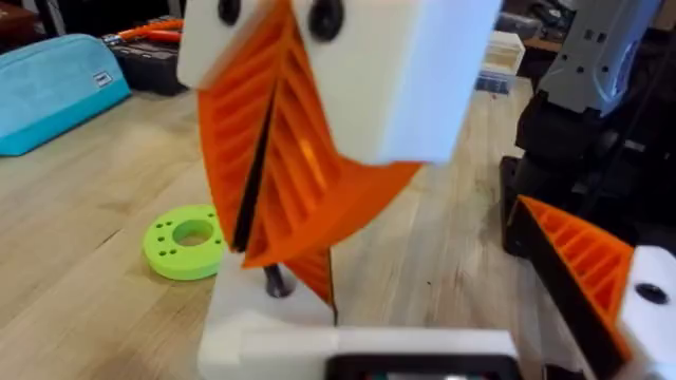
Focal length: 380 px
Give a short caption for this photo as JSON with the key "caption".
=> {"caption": "Orange ribbed gripper fingers above a wooden table with a robot arm and various parts"}
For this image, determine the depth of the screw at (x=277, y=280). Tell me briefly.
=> Close to 0.123 metres.
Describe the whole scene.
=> Orange ribbed fingers on white mounts reach over a light wooden table, close to a white object with a dark-framed part at the bottom. A bright green ring with small holes lies on the table, and a blue pouch sits at the left. On the right are grey and black robotic parts and another orange ribbed finger.
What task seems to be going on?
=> Possibly a robot gripper handling a white part
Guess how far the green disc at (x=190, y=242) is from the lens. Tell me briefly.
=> Around 0.386 metres.
